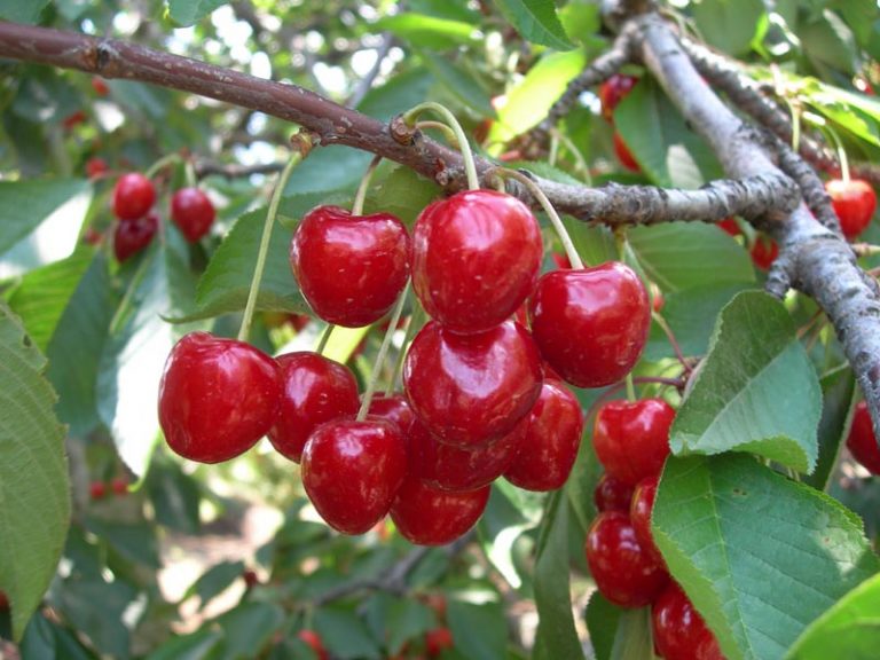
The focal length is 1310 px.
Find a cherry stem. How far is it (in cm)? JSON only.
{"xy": [268, 236], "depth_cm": 25.0}
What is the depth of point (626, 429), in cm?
26.1
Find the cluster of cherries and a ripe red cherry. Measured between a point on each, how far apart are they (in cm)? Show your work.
Cluster of cherries: at (630, 527), depth ~ 26.4 cm
Ripe red cherry: at (474, 259), depth ~ 21.5 cm
Difference across the image ~ 6.1 cm
Depth difference = 26.4 - 21.5 = 4.9 cm
Total distance = sqrt(difference across the image**2 + depth difference**2) = sqrt(6.1**2 + 4.9**2) = 7.8 cm
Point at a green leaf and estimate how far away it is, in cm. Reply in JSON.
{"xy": [752, 390], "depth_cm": 25.6}
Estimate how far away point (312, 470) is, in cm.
23.8
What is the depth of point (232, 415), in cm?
23.6
